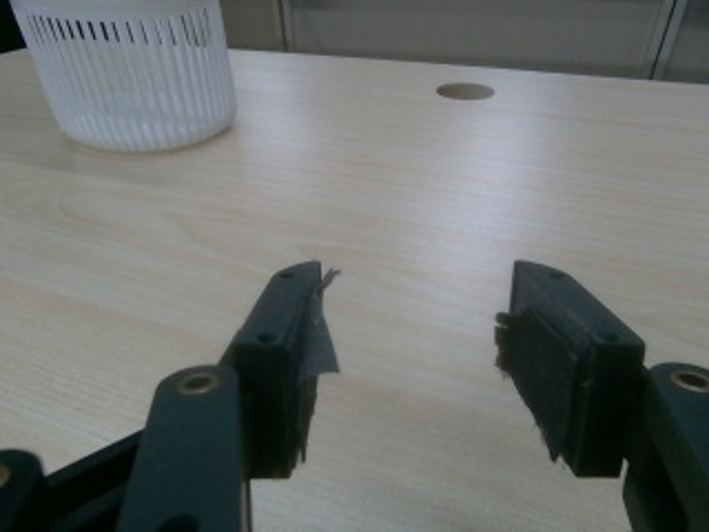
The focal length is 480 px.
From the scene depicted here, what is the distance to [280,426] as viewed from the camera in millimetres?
73

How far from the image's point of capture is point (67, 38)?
31.8 centimetres

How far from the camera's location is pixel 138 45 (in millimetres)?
325

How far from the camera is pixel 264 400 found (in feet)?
0.239
